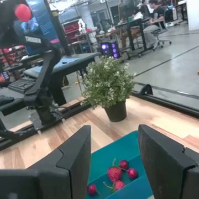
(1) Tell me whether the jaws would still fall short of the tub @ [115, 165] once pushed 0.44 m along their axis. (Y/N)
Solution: N
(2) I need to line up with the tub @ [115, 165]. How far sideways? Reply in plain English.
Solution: Lining my fingers up with the tub @ [115, 165] takes a sideways move of 0.031 m right.
